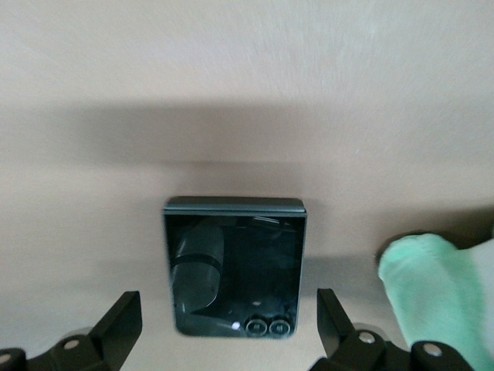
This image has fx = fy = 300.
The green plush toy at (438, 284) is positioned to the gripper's right.
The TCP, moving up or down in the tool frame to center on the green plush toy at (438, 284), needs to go 2 cm up.
